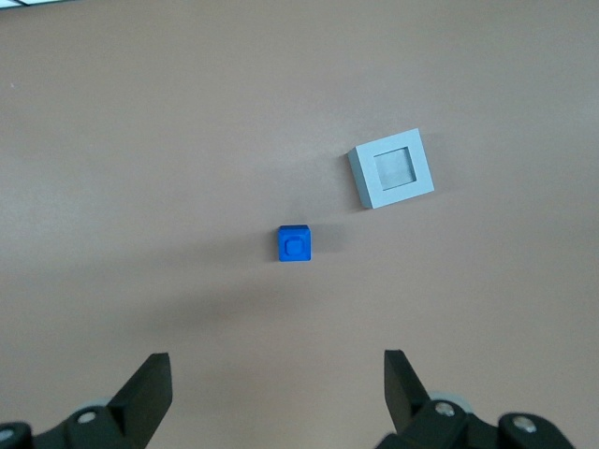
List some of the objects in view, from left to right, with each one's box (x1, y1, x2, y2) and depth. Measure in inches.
- blue cube block: [278, 224, 311, 262]; 19.9 in
- light blue square block: [348, 128, 434, 209]; 20.0 in

